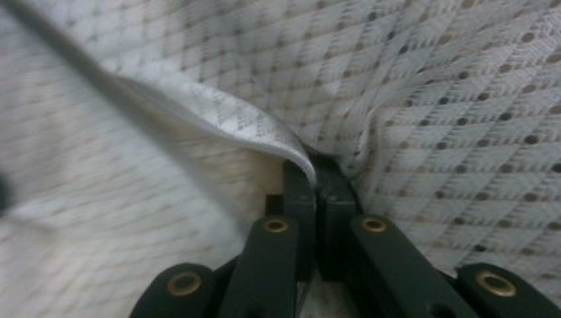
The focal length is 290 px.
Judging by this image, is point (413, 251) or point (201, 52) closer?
point (413, 251)

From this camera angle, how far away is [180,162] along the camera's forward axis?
103mm

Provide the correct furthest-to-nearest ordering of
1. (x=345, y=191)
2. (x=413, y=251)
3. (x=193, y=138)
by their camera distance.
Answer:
(x=193, y=138), (x=345, y=191), (x=413, y=251)

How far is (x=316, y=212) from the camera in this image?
0.083 m

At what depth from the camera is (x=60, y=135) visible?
0.309 feet

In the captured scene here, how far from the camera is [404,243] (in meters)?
0.064

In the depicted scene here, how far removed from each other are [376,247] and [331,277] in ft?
0.081

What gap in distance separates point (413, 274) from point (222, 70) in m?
0.079

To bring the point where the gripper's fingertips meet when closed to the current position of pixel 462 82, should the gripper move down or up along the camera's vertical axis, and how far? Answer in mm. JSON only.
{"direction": "up", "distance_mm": 25}

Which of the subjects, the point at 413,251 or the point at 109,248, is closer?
the point at 413,251

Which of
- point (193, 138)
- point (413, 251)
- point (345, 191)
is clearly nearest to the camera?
point (413, 251)

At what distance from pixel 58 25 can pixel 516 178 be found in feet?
0.455

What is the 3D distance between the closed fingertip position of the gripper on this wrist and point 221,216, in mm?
34

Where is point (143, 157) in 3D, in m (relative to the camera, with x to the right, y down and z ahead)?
(-0.048, -0.001, 0.100)

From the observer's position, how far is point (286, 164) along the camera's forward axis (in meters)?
0.099

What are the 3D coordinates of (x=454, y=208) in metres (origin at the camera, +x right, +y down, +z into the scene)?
(0.046, 0.013, 0.076)

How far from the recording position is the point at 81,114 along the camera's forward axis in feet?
0.316

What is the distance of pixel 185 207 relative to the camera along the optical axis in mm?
102

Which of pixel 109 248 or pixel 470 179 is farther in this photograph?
pixel 109 248

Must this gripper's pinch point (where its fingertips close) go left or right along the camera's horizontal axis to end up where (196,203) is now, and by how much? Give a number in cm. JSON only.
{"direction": "left", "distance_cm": 3.9}

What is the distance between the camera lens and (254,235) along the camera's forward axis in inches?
2.64

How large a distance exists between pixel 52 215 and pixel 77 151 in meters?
0.022

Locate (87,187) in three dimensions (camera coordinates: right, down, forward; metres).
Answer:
(-0.064, 0.010, 0.095)

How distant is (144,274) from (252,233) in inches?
2.09

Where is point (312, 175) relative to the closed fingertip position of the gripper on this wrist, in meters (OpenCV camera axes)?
(0.001, -0.001, -0.023)

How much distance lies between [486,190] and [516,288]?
0.083 ft

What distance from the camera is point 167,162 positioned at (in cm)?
10.2
